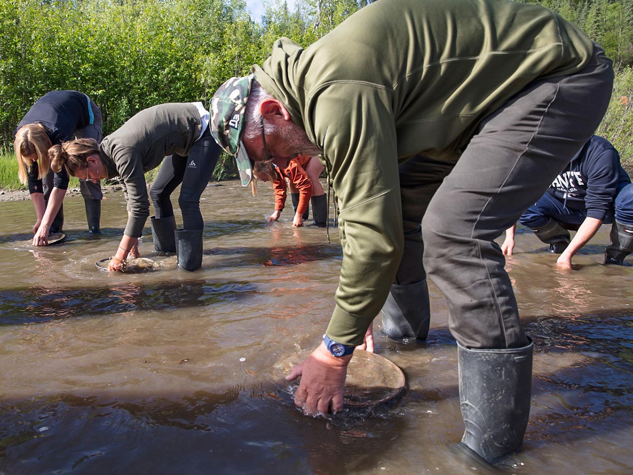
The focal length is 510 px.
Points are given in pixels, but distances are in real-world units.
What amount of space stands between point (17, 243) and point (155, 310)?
3.24 m

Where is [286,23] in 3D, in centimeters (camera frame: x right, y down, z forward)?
(-241, -1700, 4022)

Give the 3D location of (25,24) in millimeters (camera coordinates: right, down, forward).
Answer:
(-8017, -5855, 13922)

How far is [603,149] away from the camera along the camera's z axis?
4.26 m

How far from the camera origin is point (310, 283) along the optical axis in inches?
158

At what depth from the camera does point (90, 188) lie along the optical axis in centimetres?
601

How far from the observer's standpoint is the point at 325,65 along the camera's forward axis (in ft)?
5.09

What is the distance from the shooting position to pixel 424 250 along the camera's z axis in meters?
1.73

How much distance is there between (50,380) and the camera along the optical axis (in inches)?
94.3

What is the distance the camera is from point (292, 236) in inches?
237

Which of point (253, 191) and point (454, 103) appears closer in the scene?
point (454, 103)

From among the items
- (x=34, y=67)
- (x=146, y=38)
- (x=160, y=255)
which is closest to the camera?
(x=160, y=255)

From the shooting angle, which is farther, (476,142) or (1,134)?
(1,134)

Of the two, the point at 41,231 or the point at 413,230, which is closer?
the point at 413,230

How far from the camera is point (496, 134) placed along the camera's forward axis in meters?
1.66

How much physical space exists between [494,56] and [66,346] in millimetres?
2583

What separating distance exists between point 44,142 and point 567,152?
195 inches

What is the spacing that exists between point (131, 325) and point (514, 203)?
2.41 meters

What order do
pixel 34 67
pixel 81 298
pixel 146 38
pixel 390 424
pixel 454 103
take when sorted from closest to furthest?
pixel 454 103, pixel 390 424, pixel 81 298, pixel 34 67, pixel 146 38

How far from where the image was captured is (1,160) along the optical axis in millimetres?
10453

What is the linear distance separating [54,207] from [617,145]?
36.3 feet

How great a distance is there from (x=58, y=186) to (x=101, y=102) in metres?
12.2

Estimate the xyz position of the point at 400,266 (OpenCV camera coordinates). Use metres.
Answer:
(0.42, 0.15, 2.53)
